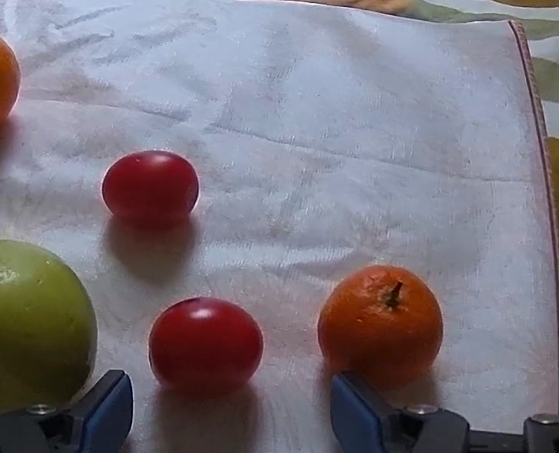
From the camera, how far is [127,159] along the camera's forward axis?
20.5cm

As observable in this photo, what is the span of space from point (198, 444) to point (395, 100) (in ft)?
0.619

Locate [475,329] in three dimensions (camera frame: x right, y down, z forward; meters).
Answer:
(0.069, 0.035, 0.189)

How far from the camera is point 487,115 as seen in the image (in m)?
0.269

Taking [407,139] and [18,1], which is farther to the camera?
[18,1]

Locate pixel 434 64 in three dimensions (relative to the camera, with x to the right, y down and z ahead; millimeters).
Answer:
(86, -88, 297)

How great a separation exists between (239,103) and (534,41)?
56.3 centimetres

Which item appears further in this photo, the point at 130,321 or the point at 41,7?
the point at 41,7

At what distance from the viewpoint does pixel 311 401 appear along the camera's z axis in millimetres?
172

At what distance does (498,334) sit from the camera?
0.616 feet

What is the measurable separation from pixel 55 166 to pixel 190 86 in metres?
0.078

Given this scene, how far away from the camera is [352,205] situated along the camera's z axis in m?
0.227

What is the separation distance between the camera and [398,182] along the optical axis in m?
0.237

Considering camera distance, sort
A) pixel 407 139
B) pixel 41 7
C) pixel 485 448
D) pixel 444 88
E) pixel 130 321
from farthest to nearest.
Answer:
pixel 41 7 → pixel 444 88 → pixel 407 139 → pixel 130 321 → pixel 485 448

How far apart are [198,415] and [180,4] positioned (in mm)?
247

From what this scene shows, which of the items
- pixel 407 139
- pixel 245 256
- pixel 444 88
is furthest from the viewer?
pixel 444 88

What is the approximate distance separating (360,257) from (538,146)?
116 mm

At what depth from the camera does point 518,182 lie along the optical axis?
0.778 feet

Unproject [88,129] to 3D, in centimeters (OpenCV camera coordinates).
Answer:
(-8.4, -4.4, 24.3)

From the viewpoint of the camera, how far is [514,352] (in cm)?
18.2

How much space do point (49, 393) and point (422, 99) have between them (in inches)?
8.68

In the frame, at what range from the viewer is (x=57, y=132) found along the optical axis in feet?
0.787

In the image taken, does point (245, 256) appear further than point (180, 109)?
No
